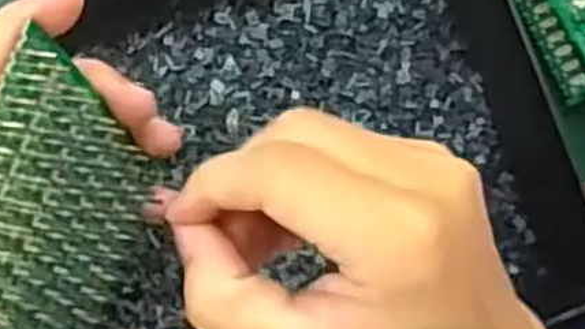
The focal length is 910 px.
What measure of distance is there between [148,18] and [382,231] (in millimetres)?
186

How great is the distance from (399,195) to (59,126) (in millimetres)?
105

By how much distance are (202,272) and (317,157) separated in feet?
0.152

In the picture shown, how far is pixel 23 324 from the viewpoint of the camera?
266mm

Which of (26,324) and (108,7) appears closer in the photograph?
(26,324)

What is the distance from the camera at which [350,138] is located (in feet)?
0.813

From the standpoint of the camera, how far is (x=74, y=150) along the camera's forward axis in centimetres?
27.8

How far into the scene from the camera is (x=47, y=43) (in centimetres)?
25.9

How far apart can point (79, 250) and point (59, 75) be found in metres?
0.057

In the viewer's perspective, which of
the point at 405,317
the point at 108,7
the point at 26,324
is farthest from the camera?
the point at 108,7

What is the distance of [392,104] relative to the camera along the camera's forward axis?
38.8 cm

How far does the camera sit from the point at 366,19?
0.390m

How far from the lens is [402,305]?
23.1cm

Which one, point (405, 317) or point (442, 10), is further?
point (442, 10)

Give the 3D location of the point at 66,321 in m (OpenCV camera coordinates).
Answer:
(-0.071, 0.049, 0.286)

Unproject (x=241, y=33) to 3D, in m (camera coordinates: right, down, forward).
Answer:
(-0.021, -0.055, 0.381)

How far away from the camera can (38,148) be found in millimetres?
262

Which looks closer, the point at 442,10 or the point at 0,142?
the point at 0,142

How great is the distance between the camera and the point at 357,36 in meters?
0.389

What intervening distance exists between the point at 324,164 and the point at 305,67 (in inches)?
6.10

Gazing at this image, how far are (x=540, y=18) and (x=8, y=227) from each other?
0.900ft

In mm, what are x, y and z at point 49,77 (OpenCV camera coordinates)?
(-70, -25, 261)

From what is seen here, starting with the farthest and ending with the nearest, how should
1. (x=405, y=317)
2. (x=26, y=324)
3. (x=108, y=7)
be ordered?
(x=108, y=7), (x=26, y=324), (x=405, y=317)
